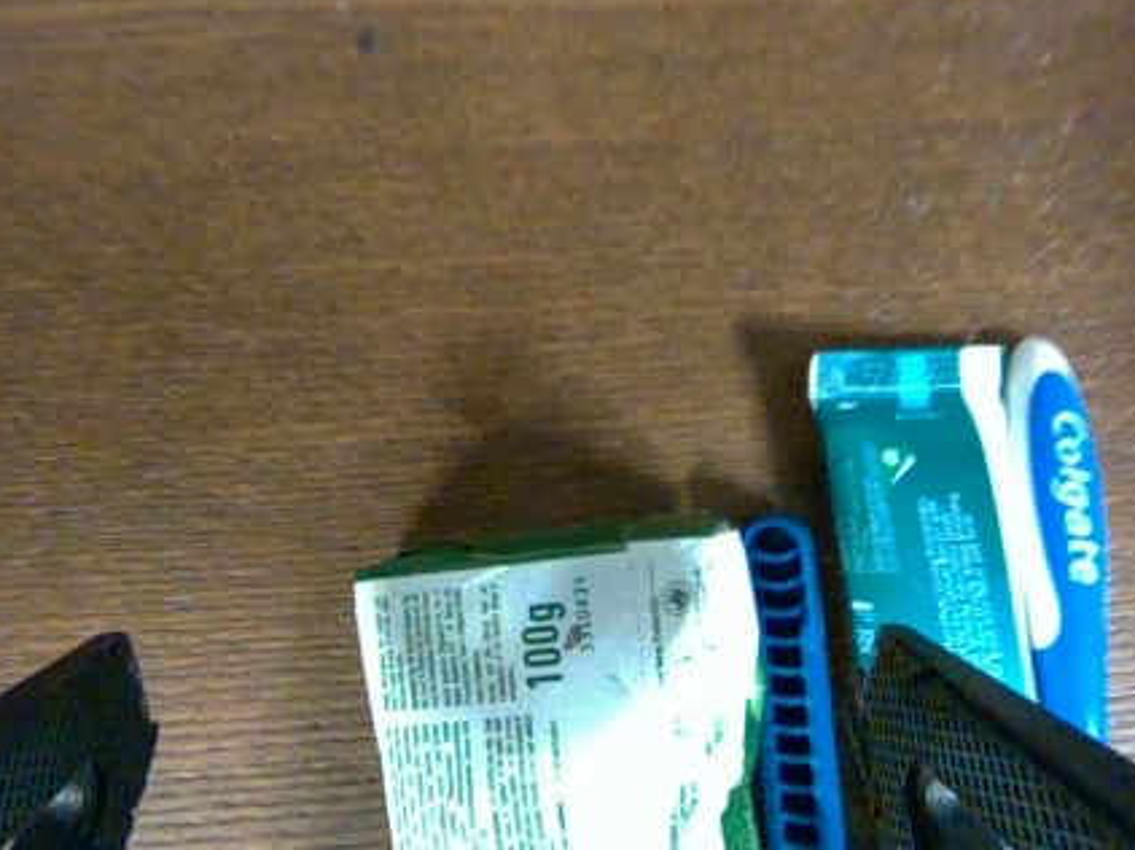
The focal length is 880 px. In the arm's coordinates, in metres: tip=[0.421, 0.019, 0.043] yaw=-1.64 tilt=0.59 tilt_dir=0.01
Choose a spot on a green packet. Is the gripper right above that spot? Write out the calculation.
Green packet: at (558, 646)
Spot straight below the gripper: (512, 638)
Gap right in the picture ≈ 0.007 m
Gap up in the picture ≈ -0.002 m
Picture right, in the arm's axes = (cos(yaw), sin(yaw)) = (cos(-1.64), sin(-1.64)) = (-0.069, -0.998)
Picture up, in the arm's axes = (-sin(yaw), cos(yaw)) = (0.998, -0.069)
Move = gap right × picture right + gap up × picture up = 0.007 × (-0.069, -0.998) + (-0.002) × (0.998, -0.069) = (-0.002, -0.007) m
New position = tip + move = (0.421, 0.019) + (-0.002, -0.007) = (0.419, 0.012) m
Length of the move = √((-0.002)² + (-0.007)²) = 0.007 m
Lined up (within 0.02 m)? 0.007 < 0.02, so yes
